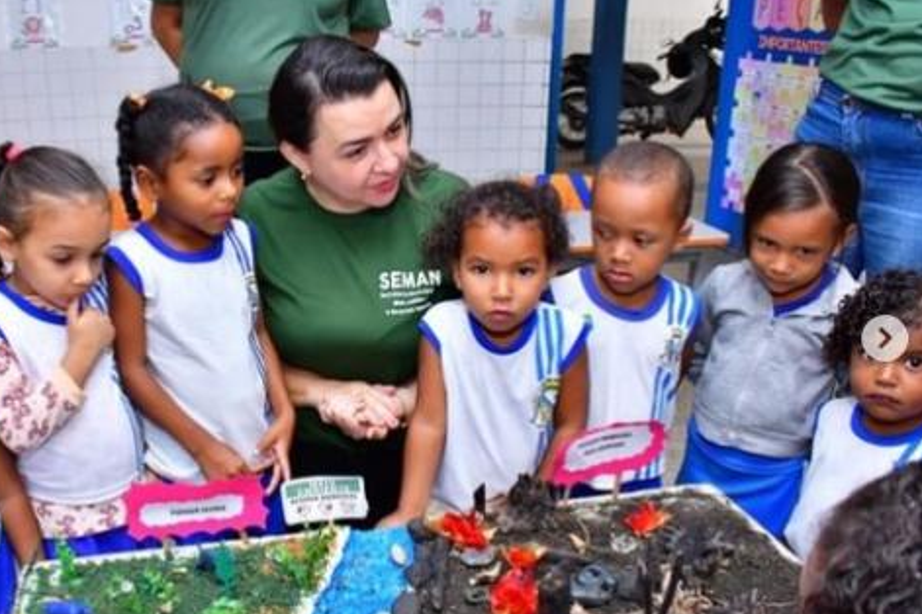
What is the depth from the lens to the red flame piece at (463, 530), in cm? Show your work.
Opposite edges: (436, 530), (489, 531)
Real span across the line of sight: about 8.6 cm
Apparent span = sqrt((489 - 436)^2 + (531 - 530)^2) = 53 px
Focal length: about 940 px
Distance from the camera = focal length * real span / apparent span = 940 * 8.6 / 53 = 152.5 cm
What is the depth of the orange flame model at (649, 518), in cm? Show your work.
Opposite edges: (630, 533), (661, 505)
Real span across the line of sight: about 6.9 cm
Apparent span = sqrt((661 - 630)^2 + (533 - 505)^2) = 42 px
Distance from the camera = focal length * real span / apparent span = 940 * 6.9 / 42 = 154.4 cm
